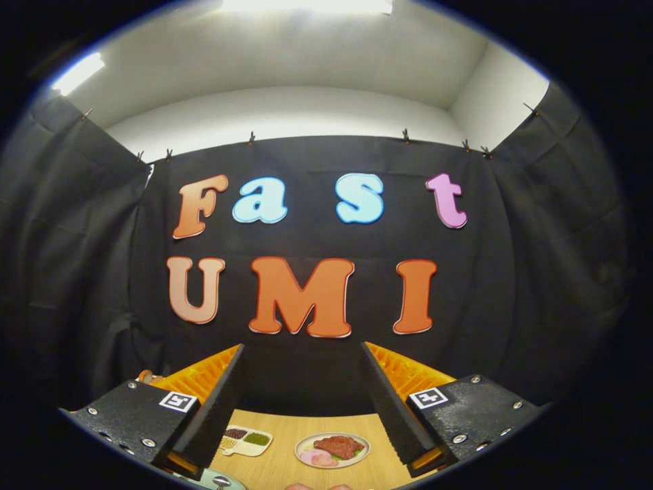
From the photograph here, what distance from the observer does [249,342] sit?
719 millimetres

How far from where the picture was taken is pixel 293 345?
71.0cm

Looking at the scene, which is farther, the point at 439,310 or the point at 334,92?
the point at 334,92

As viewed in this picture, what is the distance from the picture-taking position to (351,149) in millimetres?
883

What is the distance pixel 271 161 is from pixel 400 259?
696 millimetres

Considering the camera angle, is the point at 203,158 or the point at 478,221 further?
the point at 203,158

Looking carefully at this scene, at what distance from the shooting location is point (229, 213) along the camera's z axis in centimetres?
83.8

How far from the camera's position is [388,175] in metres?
0.845

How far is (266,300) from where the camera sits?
2.465ft

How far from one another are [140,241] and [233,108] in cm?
119.3

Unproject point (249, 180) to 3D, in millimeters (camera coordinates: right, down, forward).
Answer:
(-319, -319, 867)

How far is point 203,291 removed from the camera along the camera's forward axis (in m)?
0.775

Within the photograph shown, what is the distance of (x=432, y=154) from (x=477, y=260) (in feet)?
1.874

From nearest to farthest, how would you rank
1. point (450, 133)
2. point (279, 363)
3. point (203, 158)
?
point (279, 363) < point (203, 158) < point (450, 133)

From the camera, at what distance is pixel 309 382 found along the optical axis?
2.193 ft

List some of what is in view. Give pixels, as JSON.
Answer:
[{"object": "tray", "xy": [247, 440]}, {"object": "table", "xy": [298, 425]}]

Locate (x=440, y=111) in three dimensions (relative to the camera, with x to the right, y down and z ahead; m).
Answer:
(0.910, -1.168, 1.236)

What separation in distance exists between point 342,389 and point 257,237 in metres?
0.739
